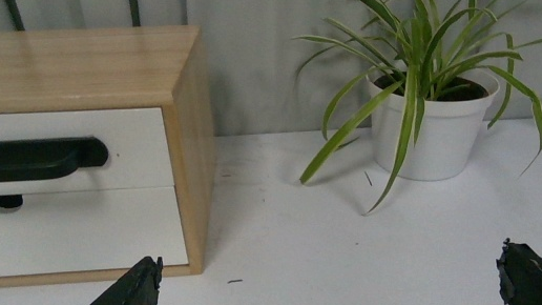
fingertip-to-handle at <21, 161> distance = 32.9 cm
